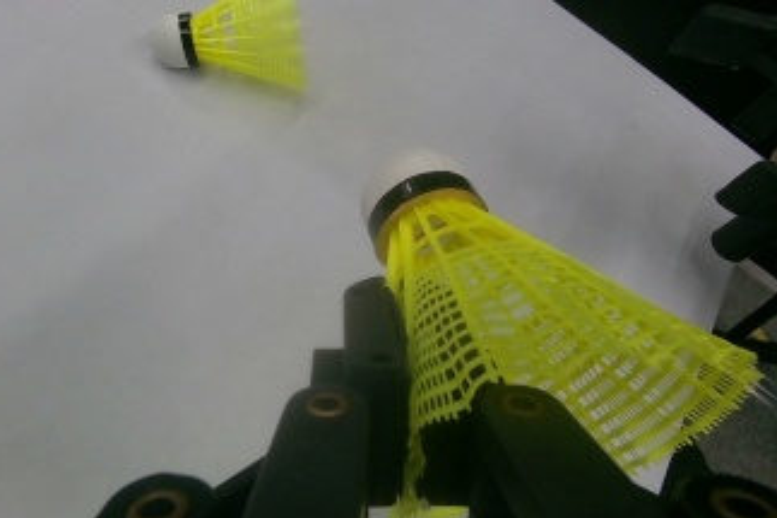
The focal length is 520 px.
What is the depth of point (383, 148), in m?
0.307
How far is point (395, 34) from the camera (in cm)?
36.1
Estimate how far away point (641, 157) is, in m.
0.380
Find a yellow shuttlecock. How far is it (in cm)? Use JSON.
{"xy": [239, 37], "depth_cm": 27.0}
